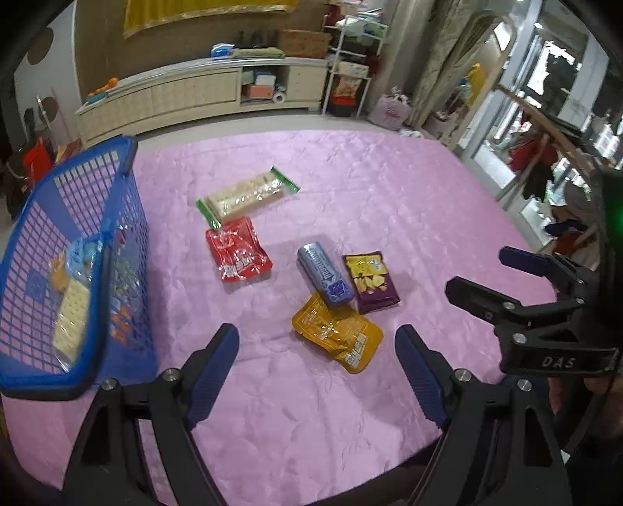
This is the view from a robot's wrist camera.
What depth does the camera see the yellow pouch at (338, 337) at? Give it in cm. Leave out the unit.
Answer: 22.6
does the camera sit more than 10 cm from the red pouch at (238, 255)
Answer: Yes.
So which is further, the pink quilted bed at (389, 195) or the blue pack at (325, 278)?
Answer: pink quilted bed
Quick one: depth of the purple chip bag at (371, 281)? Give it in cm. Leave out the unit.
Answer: 26.7
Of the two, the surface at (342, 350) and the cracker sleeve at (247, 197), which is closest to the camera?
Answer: surface at (342, 350)
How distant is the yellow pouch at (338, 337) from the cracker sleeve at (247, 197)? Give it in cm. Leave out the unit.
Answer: 21.0
